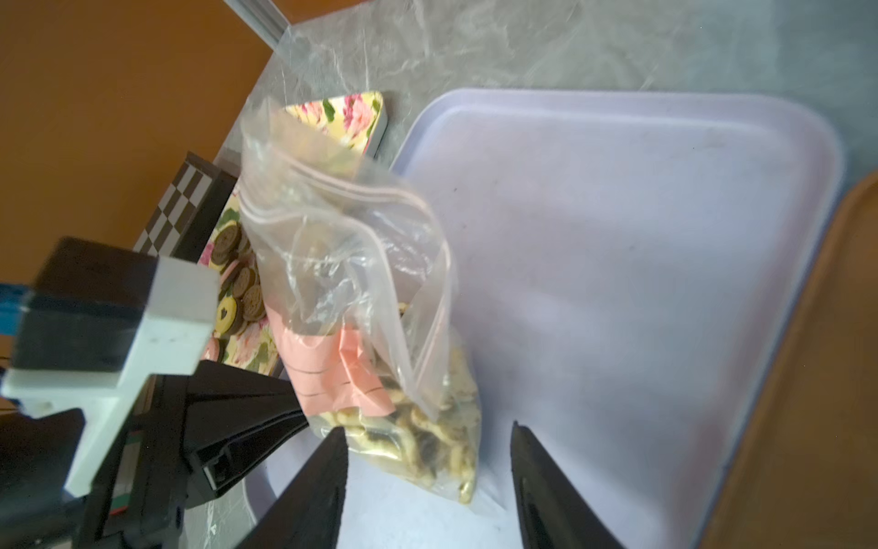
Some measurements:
to point at the lavender tray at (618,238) how must the gripper move in left right and up down
I need it in meters. Return JSON. Count right and up as positive.
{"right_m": 0.091, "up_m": 0.033}
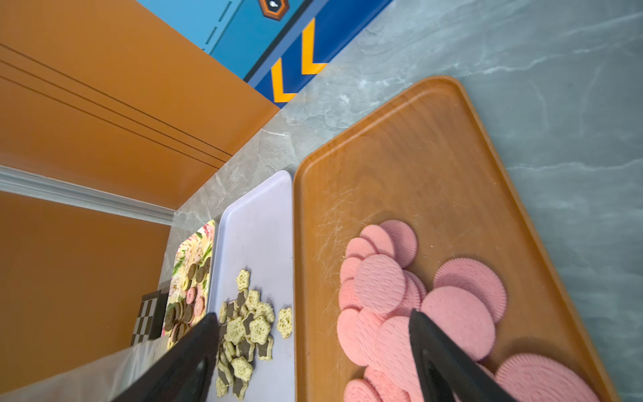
to point at the brown tray at (417,156) how must the gripper move in left right and up down
I need it in meters. Return JSON. Count right and up as positive.
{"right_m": 0.098, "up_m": 0.023}
